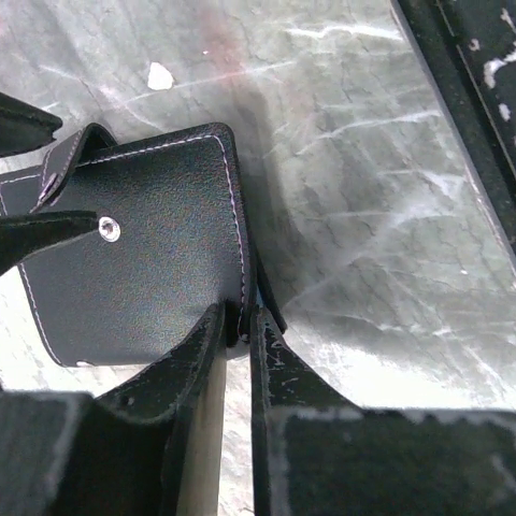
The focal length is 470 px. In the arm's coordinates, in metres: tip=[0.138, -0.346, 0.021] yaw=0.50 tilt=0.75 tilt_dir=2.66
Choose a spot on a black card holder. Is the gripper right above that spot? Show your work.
Black card holder: at (122, 292)
Going straight down, the gripper lands at: (260, 303)
Offset right in the image: about -0.044 m
Offset up in the image: about 0.003 m
Image right, in the arm's axes = (cos(yaw), sin(yaw)) = (cos(0.50), sin(0.50)) = (0.878, 0.479)
Image up, in the arm's axes = (-sin(yaw), cos(yaw)) = (-0.479, 0.878)
Move = offset right * image right + offset up * image up = -0.044 * (0.878, 0.479) + 0.003 * (-0.479, 0.878) = (-0.040, -0.018) m
Target = tip + move = (0.138, -0.346) + (-0.040, -0.018) = (0.098, -0.364) m
Length of the move = sqrt((-0.040)^2 + (-0.018)^2) = 0.044 m
Lined up (within 0.02 m)? 0.044 >= 0.02, so no
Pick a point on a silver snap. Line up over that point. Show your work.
Silver snap: at (110, 228)
Going straight down, the gripper lands at: (260, 303)
Offset right in the image: about -0.045 m
Offset up in the image: about 0.026 m
Image right, in the arm's axes = (cos(yaw), sin(yaw)) = (cos(0.50), sin(0.50)) = (0.878, 0.479)
Image up, in the arm's axes = (-sin(yaw), cos(yaw)) = (-0.479, 0.878)
Move = offset right * image right + offset up * image up = -0.045 * (0.878, 0.479) + 0.026 * (-0.479, 0.878) = (-0.052, 0.001) m
Target = tip + move = (0.138, -0.346) + (-0.052, 0.001) = (0.086, -0.345) m
Length of the move = sqrt((-0.052)^2 + 0.001^2) = 0.052 m
Lined up already (within 0.02 m)? 0.052 >= 0.02, so no
